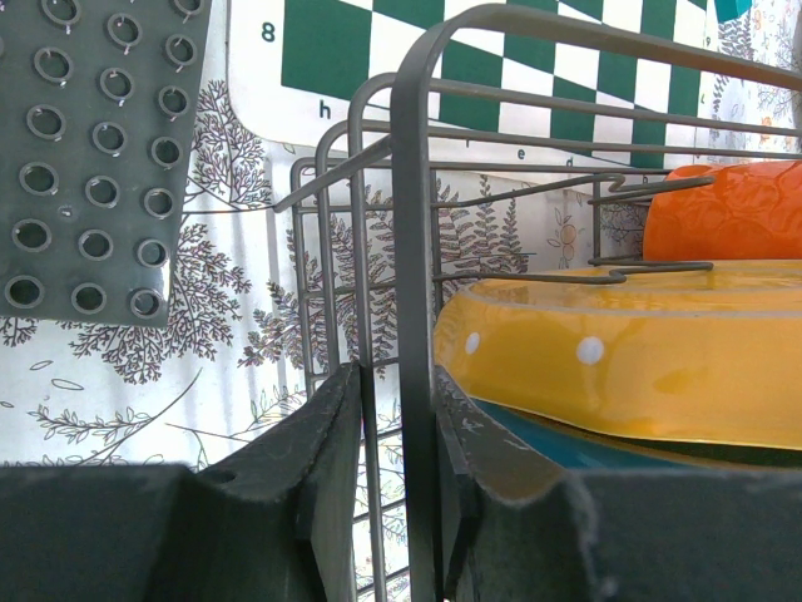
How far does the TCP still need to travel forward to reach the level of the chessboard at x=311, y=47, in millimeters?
Approx. 123 millimeters.

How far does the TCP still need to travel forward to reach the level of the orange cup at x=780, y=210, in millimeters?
Approx. 114 millimeters.

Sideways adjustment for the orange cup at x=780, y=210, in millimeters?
180 millimeters right.

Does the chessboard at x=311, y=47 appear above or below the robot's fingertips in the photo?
Above.

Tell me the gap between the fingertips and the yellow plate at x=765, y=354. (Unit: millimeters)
Approx. 87 millimeters.

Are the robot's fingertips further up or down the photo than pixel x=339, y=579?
Up.

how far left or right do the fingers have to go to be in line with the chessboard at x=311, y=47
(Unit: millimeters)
32 millimeters left.

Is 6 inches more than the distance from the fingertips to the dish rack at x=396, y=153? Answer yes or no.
Yes.

